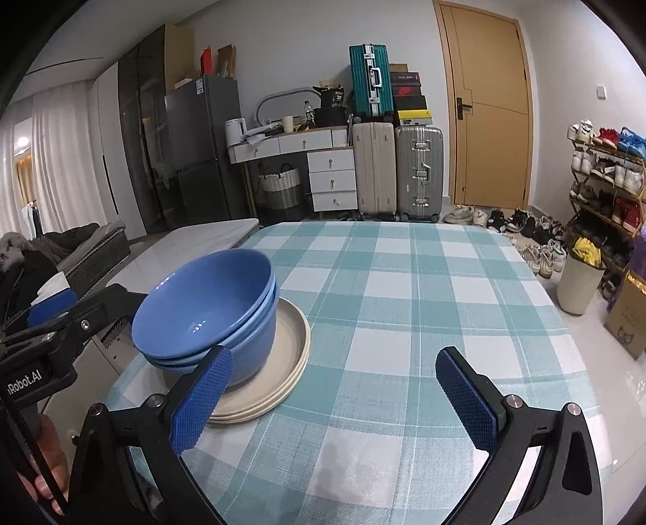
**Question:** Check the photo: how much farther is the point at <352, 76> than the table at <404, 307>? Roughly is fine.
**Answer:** 0.9 metres.

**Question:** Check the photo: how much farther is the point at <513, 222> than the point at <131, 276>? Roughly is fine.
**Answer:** 0.8 metres.

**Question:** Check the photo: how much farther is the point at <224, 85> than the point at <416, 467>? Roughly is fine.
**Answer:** 1.3 metres.

